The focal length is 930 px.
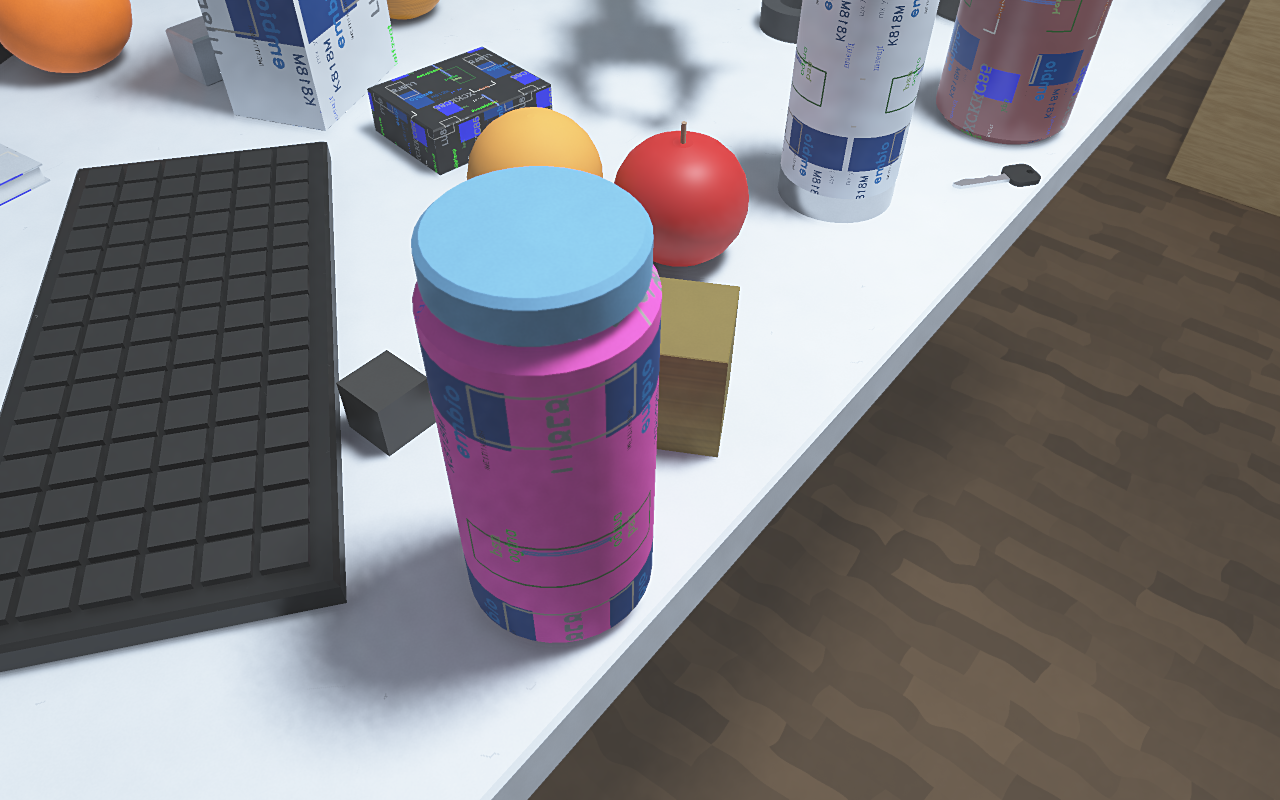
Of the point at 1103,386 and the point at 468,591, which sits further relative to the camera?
the point at 1103,386

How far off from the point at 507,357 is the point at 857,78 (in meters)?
0.288

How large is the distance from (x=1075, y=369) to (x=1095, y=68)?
1105 mm

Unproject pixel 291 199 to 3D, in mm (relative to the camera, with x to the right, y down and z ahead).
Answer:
(-177, -102, 472)

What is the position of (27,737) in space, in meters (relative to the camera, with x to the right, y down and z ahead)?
(-0.192, 0.106, 0.291)

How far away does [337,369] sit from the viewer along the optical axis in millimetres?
403

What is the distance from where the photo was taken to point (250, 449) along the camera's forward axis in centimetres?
35.4

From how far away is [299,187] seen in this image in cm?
48.0

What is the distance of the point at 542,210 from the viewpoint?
0.236m

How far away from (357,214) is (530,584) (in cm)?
28.4

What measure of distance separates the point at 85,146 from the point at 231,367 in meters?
0.253

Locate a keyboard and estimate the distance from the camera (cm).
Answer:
[176, 409], 36.8 cm

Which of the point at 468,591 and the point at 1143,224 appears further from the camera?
the point at 1143,224

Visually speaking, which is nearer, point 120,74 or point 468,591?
point 468,591

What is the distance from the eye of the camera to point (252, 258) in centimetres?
43.7

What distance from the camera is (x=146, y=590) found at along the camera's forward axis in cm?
30.9

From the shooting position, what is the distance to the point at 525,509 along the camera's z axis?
0.259 m

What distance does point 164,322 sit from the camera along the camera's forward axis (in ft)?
1.328

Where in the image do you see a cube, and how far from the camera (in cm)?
[387, 402], 36.0 cm
